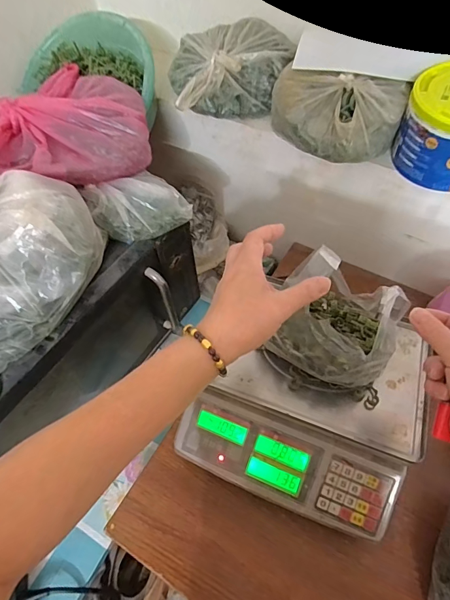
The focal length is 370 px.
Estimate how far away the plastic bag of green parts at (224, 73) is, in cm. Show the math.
Opposite edges: (172, 60), (292, 59)
True size: about 20.1 cm
Size in the image = sqrt((292 - 172)^2 + (60 - 59)^2) = 120 px
Depth = focal length * true size / size in the image = 370 * 20.1 / 120 = 62.0 cm
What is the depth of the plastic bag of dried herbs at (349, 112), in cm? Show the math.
Opposite edges: (271, 104), (399, 126)
True size: about 18.7 cm
Size in the image = sqrt((399 - 271)^2 + (126 - 104)^2) = 130 px
Depth = focal length * true size / size in the image = 370 * 18.7 / 130 = 53.2 cm
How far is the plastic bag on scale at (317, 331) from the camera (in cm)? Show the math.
Opposite edges: (284, 282), (396, 344)
True size: about 14.9 cm
Size in the image = sqrt((396 - 284)^2 + (344 - 282)^2) = 128 px
Depth = focal length * true size / size in the image = 370 * 14.9 / 128 = 43.1 cm
